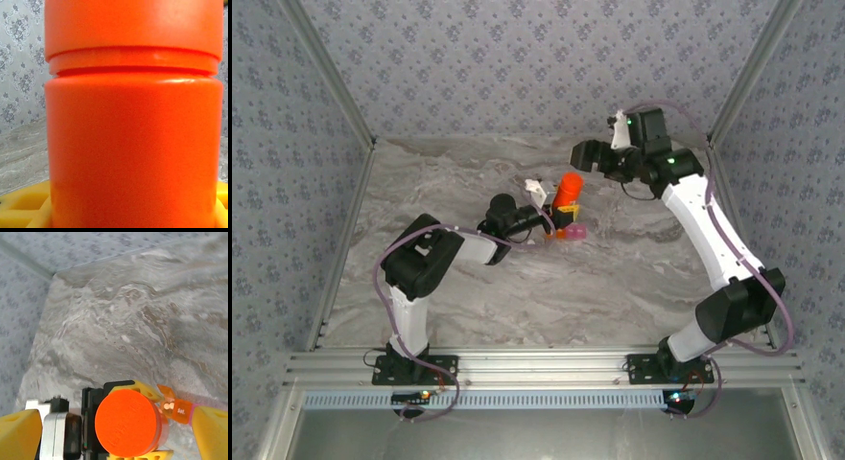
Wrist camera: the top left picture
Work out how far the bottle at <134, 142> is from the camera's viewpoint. Close to 4.4 centimetres.
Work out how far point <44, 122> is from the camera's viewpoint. Close to 52.6 centimetres.
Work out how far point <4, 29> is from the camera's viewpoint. Close to 43.4 centimetres.
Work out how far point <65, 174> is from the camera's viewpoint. Close to 5.2 centimetres.
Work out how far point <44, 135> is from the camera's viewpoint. Close to 46.3 centimetres.
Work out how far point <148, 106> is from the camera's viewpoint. Close to 4.3 centimetres.
